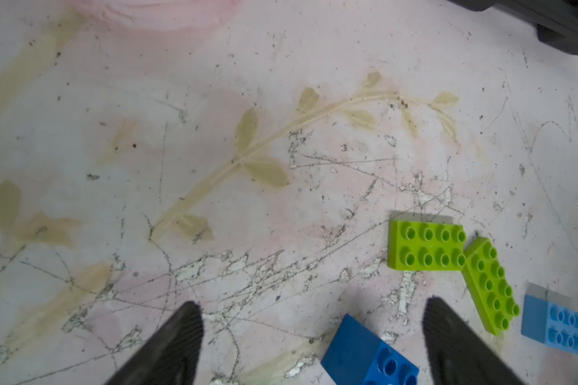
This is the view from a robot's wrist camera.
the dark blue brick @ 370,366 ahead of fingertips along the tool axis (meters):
0.026
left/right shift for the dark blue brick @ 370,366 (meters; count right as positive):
0.030
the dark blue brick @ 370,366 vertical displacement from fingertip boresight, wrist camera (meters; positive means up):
-0.075
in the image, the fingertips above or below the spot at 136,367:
above
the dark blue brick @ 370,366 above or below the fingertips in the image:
below
